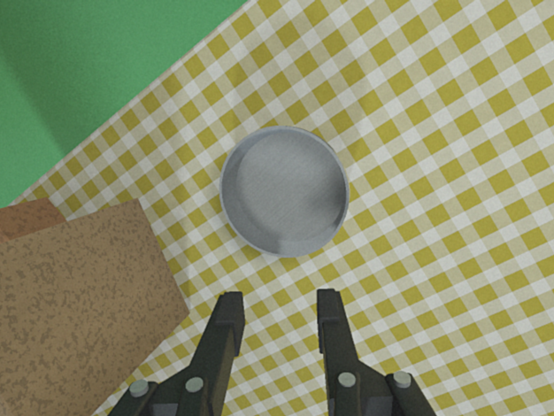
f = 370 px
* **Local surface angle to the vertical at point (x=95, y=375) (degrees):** 0 degrees
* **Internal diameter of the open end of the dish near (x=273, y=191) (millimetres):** 73 millimetres
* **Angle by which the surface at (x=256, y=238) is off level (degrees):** 82 degrees
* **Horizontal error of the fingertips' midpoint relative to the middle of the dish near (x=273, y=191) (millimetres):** 35 millimetres
